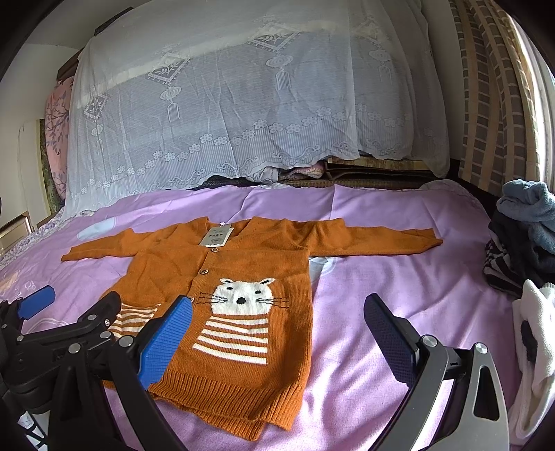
ok so pixel (455, 247) and pixel (202, 334), which one is further away from the camera in this shot
Pixel (455, 247)
What is the true 3D distance from pixel (372, 394) to pixel (252, 336)? In centimetres, please.
About 12.6 cm
Please compare pixel (369, 346) and pixel (181, 328) and say which is nearer to the camera.
Pixel (181, 328)
